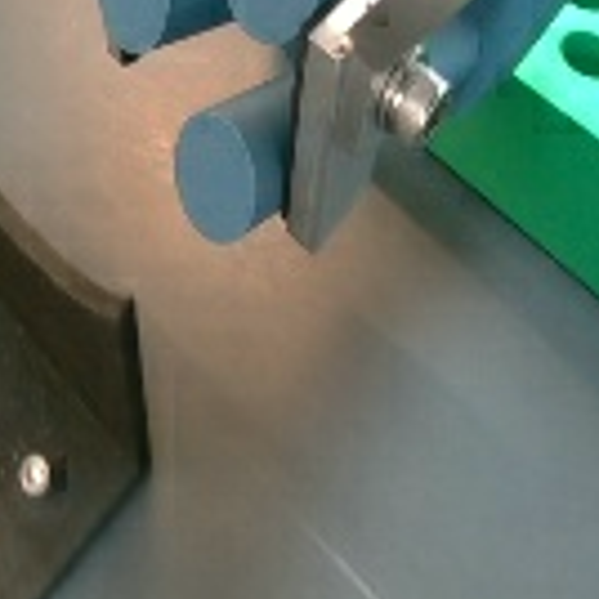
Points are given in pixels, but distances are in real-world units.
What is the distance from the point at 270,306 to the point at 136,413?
0.255 ft

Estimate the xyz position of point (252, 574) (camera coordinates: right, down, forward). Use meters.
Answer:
(-0.016, 0.066, 0.228)

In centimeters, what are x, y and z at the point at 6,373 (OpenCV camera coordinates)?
(-10.5, 2.0, 24.0)

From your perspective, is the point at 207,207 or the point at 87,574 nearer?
the point at 207,207

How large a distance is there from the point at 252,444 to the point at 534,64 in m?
0.15

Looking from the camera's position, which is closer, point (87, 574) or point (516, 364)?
point (87, 574)

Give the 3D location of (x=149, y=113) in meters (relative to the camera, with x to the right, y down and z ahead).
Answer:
(-0.069, -0.065, 0.315)

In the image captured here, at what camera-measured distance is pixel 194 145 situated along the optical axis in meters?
0.14

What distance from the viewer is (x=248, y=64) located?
0.34 m

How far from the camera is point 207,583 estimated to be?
0.738 feet

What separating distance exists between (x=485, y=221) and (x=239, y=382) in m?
0.12

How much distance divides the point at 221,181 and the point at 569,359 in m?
0.18

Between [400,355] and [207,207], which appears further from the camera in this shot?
[400,355]

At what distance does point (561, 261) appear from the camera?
297 mm

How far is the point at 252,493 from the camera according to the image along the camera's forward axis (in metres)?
0.24

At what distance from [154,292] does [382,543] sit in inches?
4.29

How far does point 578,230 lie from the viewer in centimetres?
28.5

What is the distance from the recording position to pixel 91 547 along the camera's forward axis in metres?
0.23

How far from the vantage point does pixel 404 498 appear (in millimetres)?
246

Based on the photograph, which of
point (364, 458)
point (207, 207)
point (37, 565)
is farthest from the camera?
point (364, 458)

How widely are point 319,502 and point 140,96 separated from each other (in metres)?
0.17

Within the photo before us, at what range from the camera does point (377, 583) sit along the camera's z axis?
0.23 m

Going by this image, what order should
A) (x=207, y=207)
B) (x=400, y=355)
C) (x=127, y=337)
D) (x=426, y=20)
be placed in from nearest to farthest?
(x=426, y=20), (x=207, y=207), (x=127, y=337), (x=400, y=355)
